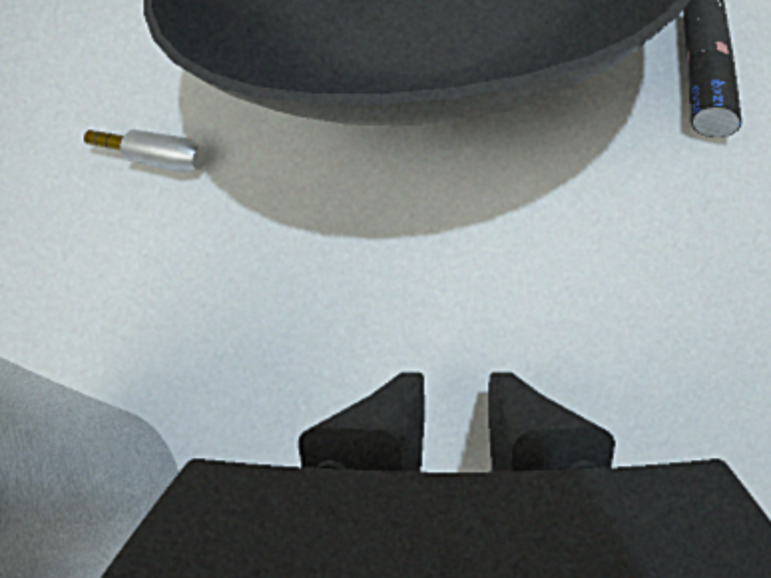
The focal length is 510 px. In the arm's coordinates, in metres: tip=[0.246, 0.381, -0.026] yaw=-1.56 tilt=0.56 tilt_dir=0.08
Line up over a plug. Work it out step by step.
Plug: at (152, 148)
Going straight down, the gripper lands at: (458, 401)
Error right in the picture ≈ -0.109 m
Error up in the picture ≈ 0.083 m
Picture right, in the arm's axes = (cos(yaw), sin(yaw)) = (cos(-1.56), sin(-1.56)) = (0.011, -1.000)
Picture up, in the arm's axes = (-sin(yaw), cos(yaw)) = (1.000, 0.011)
Move = error right × picture right + error up × picture up = -0.109 × (0.011, -1.000) + 0.083 × (1.000, 0.011) = (0.082, 0.110) m
New position = tip + move = (0.246, 0.381) + (0.082, 0.110) = (0.328, 0.491) m
Length of the move = √(0.082² + 0.110²) = 0.137 m
Lined up to begin with (within 0.02 m)? 0.137 ≥ 0.02, so no
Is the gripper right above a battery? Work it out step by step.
Battery: at (710, 66)
Going straight down, the gripper lands at: (458, 401)
Error right in the picture ≈ 0.087 m
Error up in the picture ≈ 0.108 m
Picture right, in the arm's axes = (cos(yaw), sin(yaw)) = (cos(-1.56), sin(-1.56)) = (0.011, -1.000)
Picture up, in the arm's axes = (-sin(yaw), cos(yaw)) = (1.000, 0.011)
Move = error right × picture right + error up × picture up = 0.087 × (0.011, -1.000) + 0.108 × (1.000, 0.011) = (0.109, -0.086) m
New position = tip + move = (0.246, 0.381) + (0.109, -0.086) = (0.355, 0.295) m
Length of the move = √(0.109² + (-0.086)²) = 0.139 m
Lined up (within 0.02 m)? 0.139 ≥ 0.02, so no
